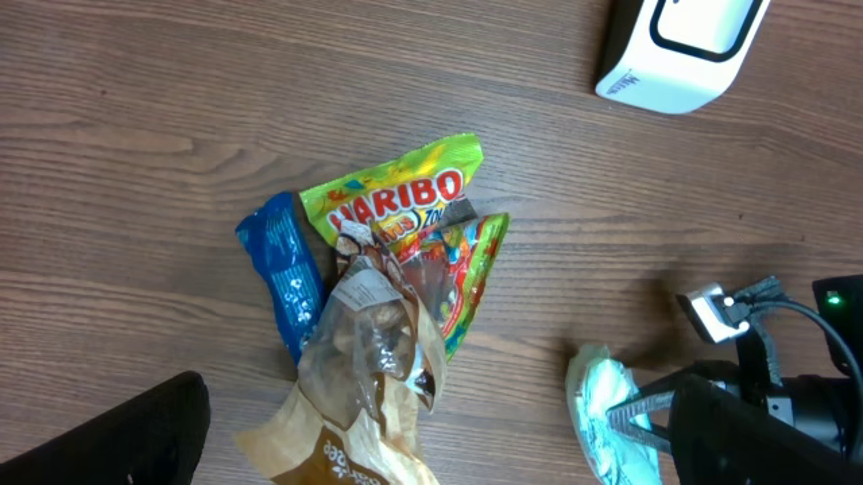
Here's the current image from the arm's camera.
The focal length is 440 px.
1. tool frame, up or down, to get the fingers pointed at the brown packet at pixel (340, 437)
Down.
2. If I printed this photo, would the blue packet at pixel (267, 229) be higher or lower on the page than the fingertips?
Higher.
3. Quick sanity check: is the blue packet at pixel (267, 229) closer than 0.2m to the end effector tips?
Nope.
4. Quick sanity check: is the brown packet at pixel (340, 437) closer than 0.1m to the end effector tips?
Nope.
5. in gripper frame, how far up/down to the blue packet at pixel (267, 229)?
0.053m down.
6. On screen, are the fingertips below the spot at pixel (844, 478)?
Nope.
